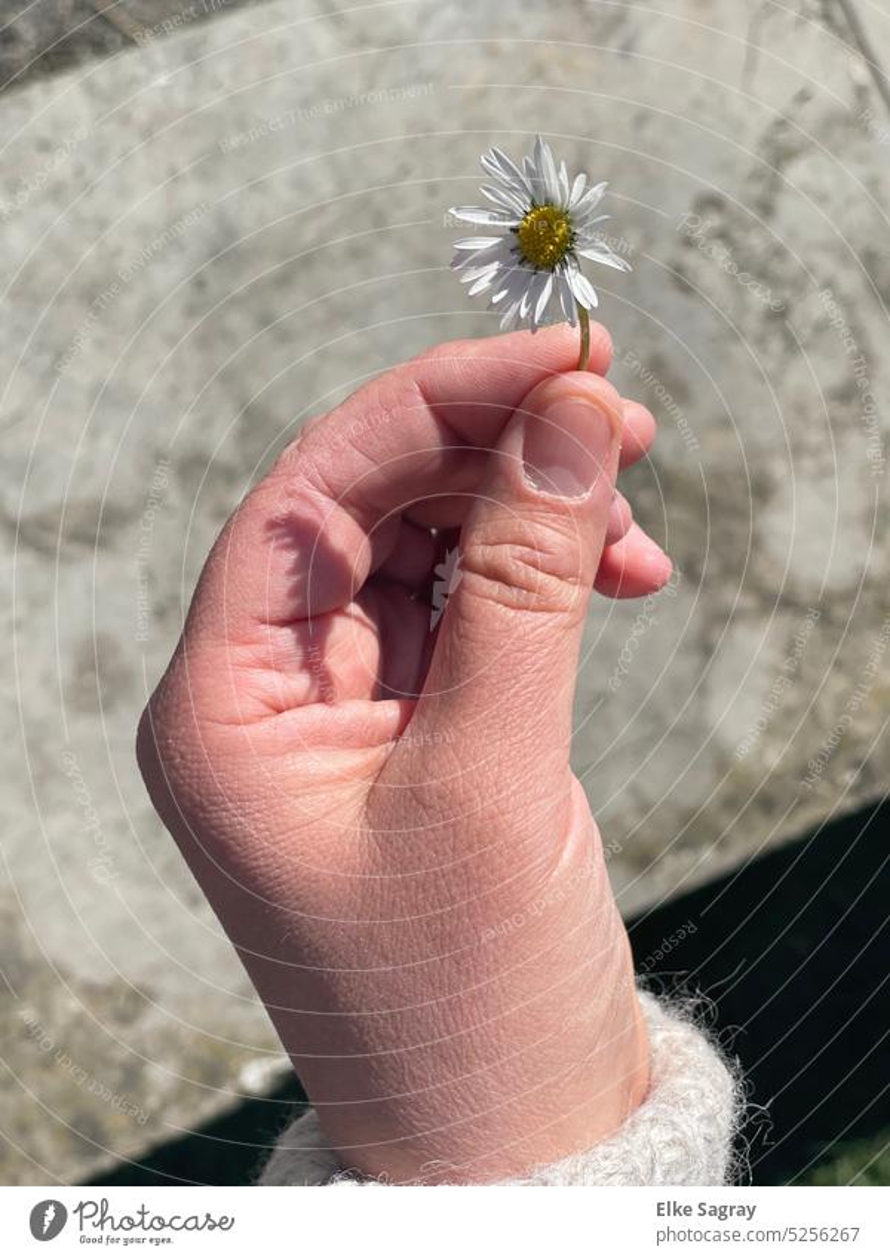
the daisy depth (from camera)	29.1 cm
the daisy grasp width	2.4 cm
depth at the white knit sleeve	31.7 cm
